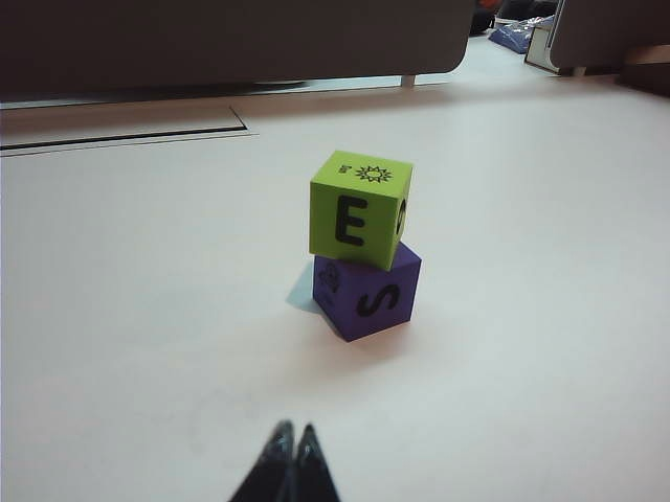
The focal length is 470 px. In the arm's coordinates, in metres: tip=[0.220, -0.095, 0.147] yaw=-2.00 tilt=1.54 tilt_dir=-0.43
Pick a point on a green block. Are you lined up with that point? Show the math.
Green block: pixel (360, 219)
Going straight down, the gripper lands: below the image
Gap right in the image: about 0.018 m
Gap up in the image: about 0.179 m
Image right, in the arm's axes = (cos(yaw), sin(yaw)) = (cos(-2.00), sin(-2.00)) = (-0.416, -0.909)
Image up, in the arm's axes = (-sin(yaw), cos(yaw)) = (0.909, -0.416)
Move = gap right * image right + gap up * image up = 0.018 * (-0.416, -0.909) + 0.179 * (0.909, -0.416) = (0.155, -0.091) m
Target = tip + move = (0.220, -0.095) + (0.155, -0.091) = (0.375, -0.186) m
Length of the move = sqrt(0.155^2 + (-0.091)^2) = 0.180 m
Lined up (within 0.02 m)? 0.180 >= 0.02, so no
